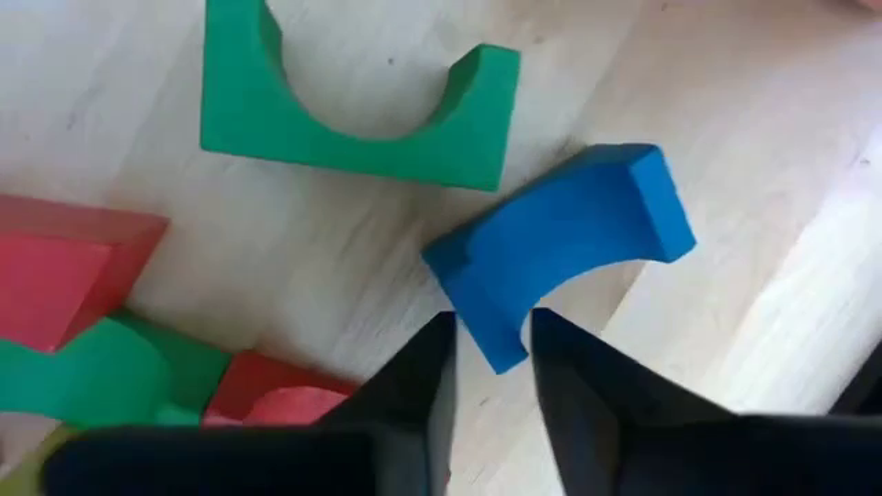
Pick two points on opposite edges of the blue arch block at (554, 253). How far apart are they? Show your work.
Actual size ≈ 5.8 cm
Edges: (457, 313), (673, 182)
Size in the image = √((673 − 457)² + (313 − 182)²) = 253 px
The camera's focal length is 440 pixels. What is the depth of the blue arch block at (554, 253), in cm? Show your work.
Depth = focal length × actual size ÷ size in the image = 440 × 5.8 ÷ 253 = 10.1 cm
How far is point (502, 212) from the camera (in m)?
0.113
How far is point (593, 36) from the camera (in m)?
0.121
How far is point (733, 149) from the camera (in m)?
0.139
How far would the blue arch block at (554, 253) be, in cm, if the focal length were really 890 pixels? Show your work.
Depth = focal length × actual size ÷ size in the image = 890 × 5.8 ÷ 253 = 20.4 cm
